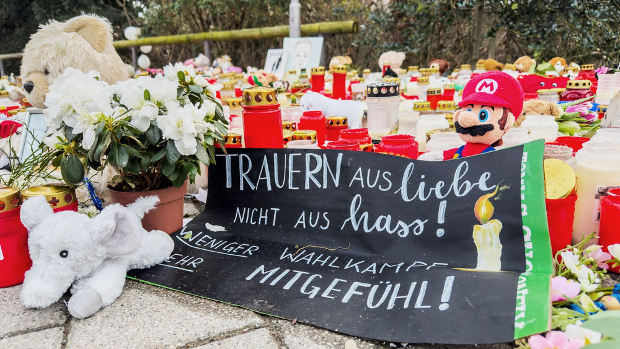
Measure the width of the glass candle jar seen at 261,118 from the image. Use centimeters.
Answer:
I'd say 7.4 centimeters.
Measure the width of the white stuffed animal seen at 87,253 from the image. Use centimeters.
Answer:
I'd say 14.7 centimeters.
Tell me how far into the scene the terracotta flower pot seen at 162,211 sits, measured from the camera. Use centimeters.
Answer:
Somewhere near 107.8 centimeters.
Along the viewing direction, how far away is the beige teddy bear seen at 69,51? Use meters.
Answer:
1.252 meters from the camera.
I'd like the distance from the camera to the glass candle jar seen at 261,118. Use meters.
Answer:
I'd say 1.132 meters.
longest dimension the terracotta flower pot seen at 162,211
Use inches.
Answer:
Maybe 5.3 inches.
